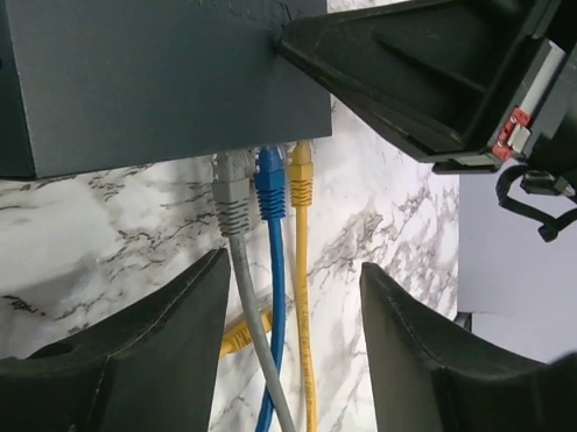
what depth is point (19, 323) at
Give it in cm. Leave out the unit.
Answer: 13.1
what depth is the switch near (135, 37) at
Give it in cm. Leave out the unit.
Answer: 11.9
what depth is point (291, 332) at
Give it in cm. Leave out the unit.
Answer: 25.9
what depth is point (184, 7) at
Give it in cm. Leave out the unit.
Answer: 13.4
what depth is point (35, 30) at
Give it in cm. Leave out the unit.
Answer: 9.6
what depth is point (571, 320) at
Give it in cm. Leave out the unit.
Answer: 61.5
